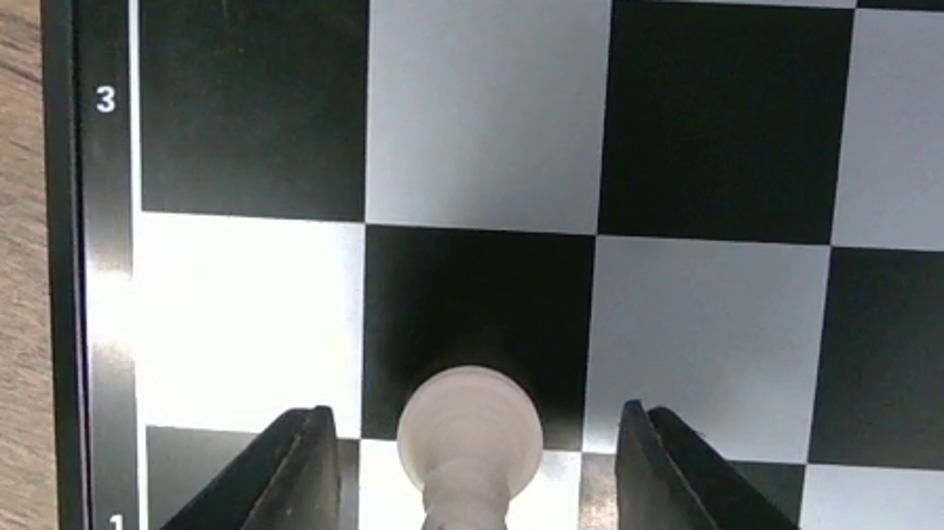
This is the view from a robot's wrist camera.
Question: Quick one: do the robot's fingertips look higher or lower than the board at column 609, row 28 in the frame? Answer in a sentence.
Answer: The robot's fingertips are lower in the frame.

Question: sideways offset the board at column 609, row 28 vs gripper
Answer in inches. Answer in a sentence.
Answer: The side offset from the fingertips to the board at column 609, row 28 works out to 0.7 inches to the right.

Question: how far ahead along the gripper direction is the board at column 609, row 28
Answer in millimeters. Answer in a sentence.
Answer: The along-axis distance from the fingertips to the board at column 609, row 28 works out to 34 millimeters.

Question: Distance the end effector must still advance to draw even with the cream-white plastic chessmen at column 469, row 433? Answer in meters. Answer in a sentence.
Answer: Depth-wise, along the approach, the cream-white plastic chessmen at column 469, row 433 lies in front of the fingers by 0.008 meters.

